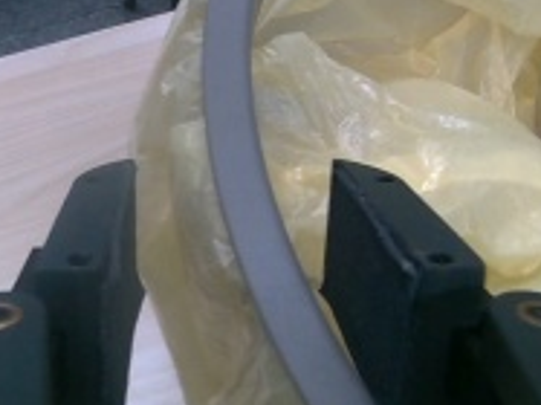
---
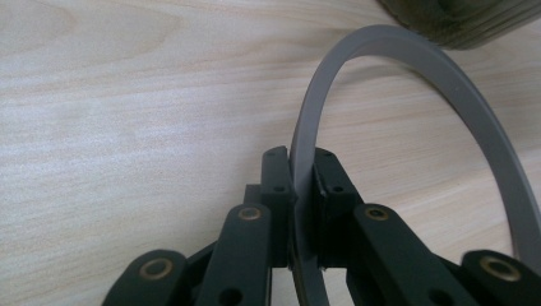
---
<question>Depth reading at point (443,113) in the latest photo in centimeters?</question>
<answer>19.8 cm</answer>
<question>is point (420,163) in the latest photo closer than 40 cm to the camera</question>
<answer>yep</answer>
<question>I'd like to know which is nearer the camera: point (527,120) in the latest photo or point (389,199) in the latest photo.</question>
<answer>point (389,199) in the latest photo</answer>
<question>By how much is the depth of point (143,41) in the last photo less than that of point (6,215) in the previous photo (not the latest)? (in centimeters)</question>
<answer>23.0 cm</answer>
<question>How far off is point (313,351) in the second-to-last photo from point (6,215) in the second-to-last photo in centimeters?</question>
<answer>32.2 cm</answer>
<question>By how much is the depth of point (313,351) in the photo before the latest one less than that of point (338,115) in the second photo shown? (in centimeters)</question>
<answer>8.3 cm</answer>
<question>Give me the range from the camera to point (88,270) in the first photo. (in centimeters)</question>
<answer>7.0 cm</answer>
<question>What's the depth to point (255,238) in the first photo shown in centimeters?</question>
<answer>8.3 cm</answer>
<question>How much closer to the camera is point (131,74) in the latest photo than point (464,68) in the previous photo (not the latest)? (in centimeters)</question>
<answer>6.2 cm</answer>
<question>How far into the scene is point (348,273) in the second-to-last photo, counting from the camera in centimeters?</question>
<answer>9.0 cm</answer>
